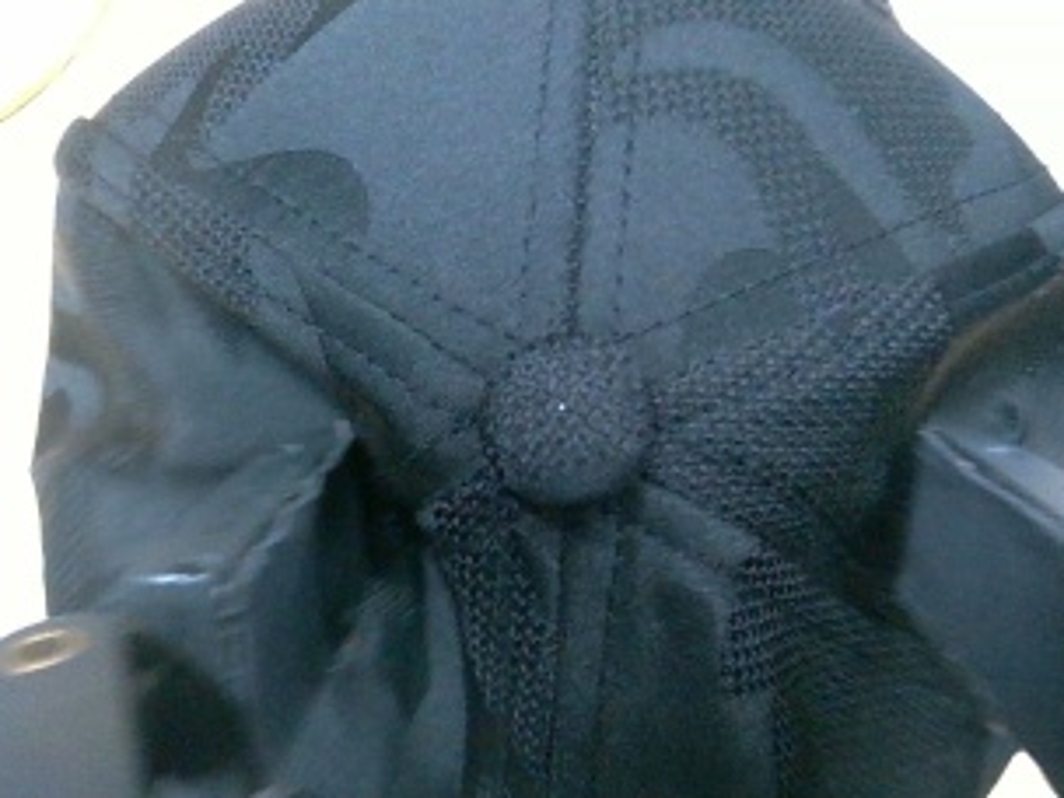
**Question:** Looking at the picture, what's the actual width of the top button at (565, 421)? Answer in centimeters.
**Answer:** Around 1.6 cm.

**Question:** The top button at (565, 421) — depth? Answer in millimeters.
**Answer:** Around 76 mm.

